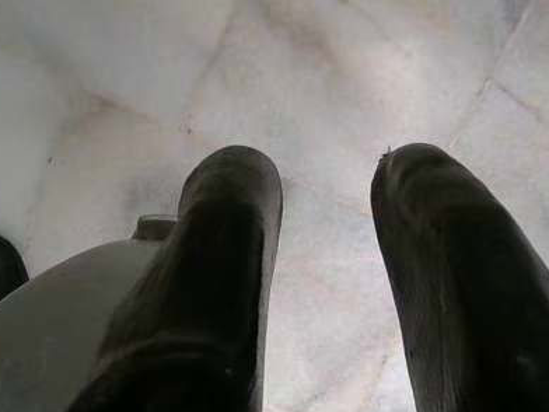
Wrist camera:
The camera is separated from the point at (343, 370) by 65.5cm.
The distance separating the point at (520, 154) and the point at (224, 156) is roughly 61.2cm.
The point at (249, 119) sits 63.7cm from the camera.
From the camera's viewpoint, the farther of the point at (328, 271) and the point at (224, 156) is the point at (328, 271).
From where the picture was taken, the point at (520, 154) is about 64.4cm away.
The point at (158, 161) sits 63.8cm from the camera.
